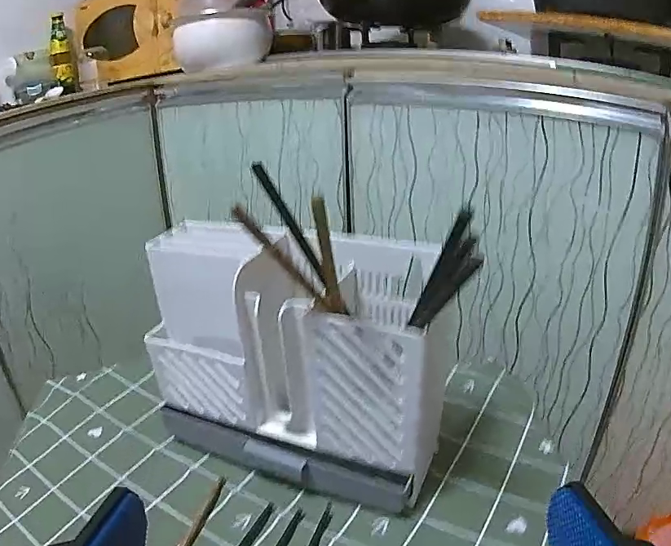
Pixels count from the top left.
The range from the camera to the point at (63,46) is 1.19 meters.
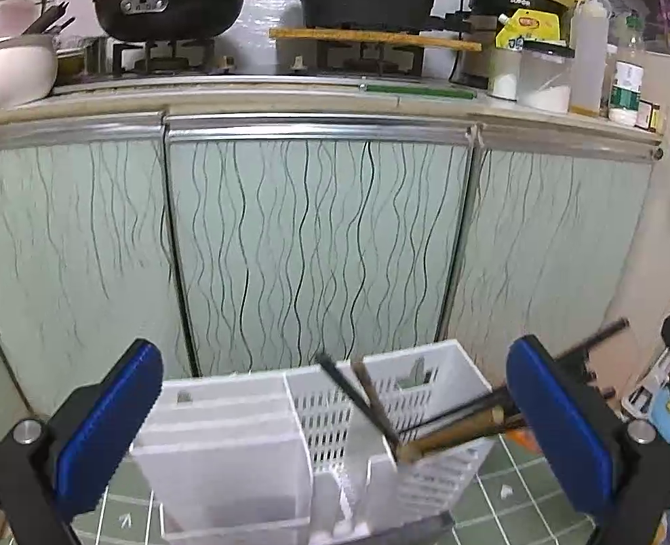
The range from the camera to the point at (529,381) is 0.10 meters.
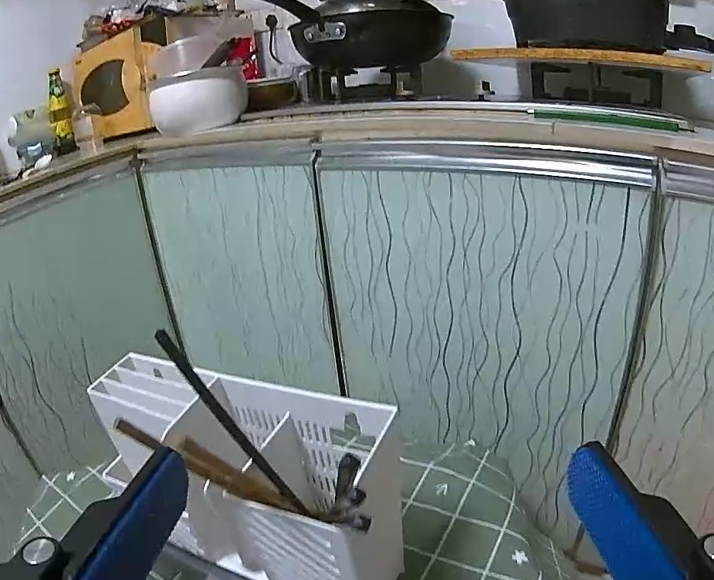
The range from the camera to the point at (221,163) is 0.75 meters.
